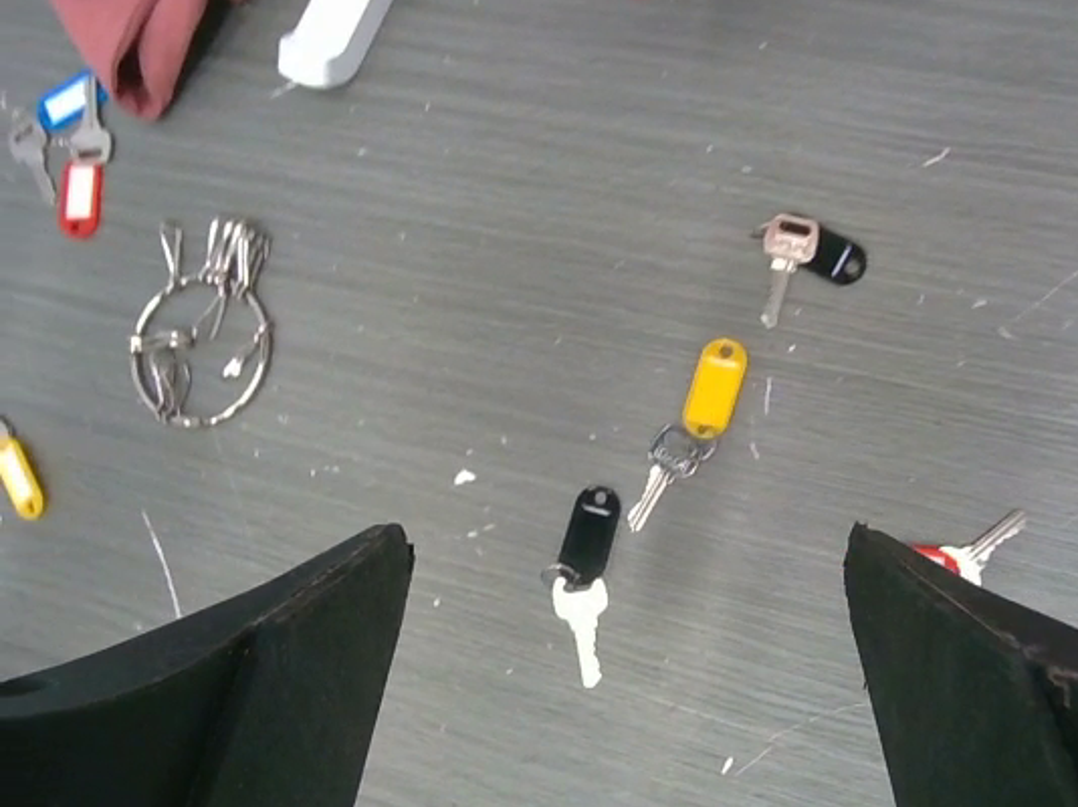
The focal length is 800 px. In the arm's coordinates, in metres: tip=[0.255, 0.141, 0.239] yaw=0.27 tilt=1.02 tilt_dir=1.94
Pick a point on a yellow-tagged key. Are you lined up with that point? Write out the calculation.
Yellow-tagged key: pixel (719, 370)
Spot straight below the gripper: (713, 554)
Error right in the picture ≈ 0.005 m
Error up in the picture ≈ 0.086 m
Picture right, in the arm's axes = (cos(yaw), sin(yaw)) = (cos(0.27), sin(0.27)) = (0.964, 0.267)
Picture up, in the arm's axes = (-sin(yaw), cos(yaw)) = (-0.267, 0.964)
Move = error right × picture right + error up × picture up = 0.005 × (0.964, 0.267) + 0.086 × (-0.267, 0.964) = (-0.018, 0.084) m
Target = tip + move = (0.255, 0.141) + (-0.018, 0.084) = (0.237, 0.225) m
Length of the move = √((-0.018)² + 0.084²) = 0.086 m
Lined up (within 0.02 m)? 0.086 ≥ 0.02, so no
